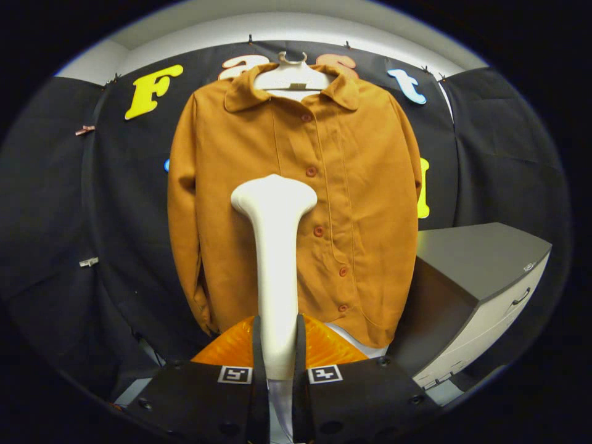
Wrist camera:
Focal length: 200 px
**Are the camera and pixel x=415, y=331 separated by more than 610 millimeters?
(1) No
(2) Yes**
(1)

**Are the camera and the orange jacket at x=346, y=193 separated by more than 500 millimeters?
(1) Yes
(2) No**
(2)

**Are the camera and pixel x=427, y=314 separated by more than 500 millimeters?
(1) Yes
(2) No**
(2)

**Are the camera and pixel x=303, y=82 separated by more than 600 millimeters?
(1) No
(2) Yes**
(1)

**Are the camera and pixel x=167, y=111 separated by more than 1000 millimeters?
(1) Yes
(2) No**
(2)

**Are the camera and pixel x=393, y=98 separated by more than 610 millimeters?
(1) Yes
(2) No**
(2)

